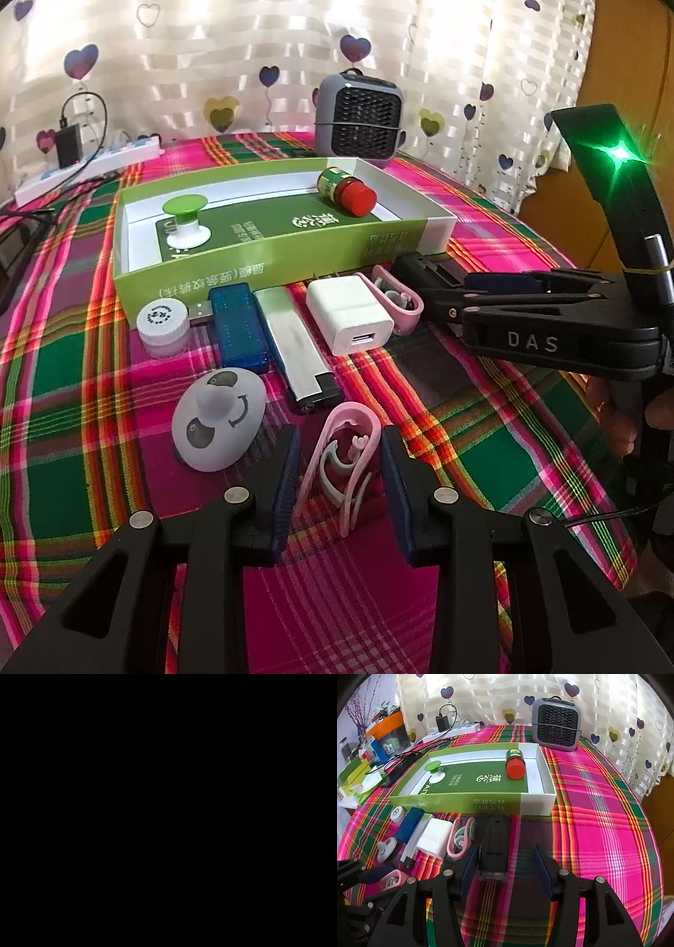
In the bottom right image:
depth at point [529, 871] ... 112 millimeters
Euclidean point [529, 871]–the heater located at [556, 726] ... 290 millimeters
less depth (point [608, 821] vs the heater located at [556, 726]) ... point [608, 821]
spatial distance point [483, 866] to point [589, 856] ... 111 millimeters
far object point [467, 812] vs point [589, 856] ... point [467, 812]
point [483, 866] depth ... 97 millimeters
point [560, 724] observed depth ... 217 millimeters
point [533, 882] depth value ... 105 millimeters
